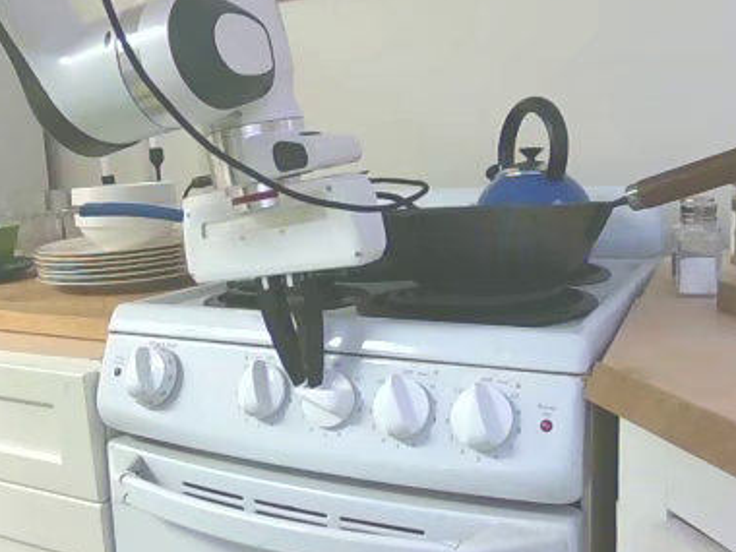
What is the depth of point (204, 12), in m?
0.523
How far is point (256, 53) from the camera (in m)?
0.561
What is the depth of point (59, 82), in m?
0.554
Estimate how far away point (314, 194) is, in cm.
60.2
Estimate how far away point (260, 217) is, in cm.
64.4
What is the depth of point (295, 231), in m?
0.622
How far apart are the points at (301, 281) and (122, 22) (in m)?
0.242
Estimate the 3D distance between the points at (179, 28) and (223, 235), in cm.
20.7
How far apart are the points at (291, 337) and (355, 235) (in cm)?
12.8
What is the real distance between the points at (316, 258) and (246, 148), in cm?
10.3
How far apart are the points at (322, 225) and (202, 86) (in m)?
0.146
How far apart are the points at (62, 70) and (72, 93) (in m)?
0.018
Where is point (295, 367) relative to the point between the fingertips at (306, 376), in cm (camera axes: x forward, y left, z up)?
-0.6, 1.0, 0.9
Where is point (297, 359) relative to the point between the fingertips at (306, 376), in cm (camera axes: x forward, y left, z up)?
-1.3, 0.8, 1.7
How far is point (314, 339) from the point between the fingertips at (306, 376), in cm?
3.5
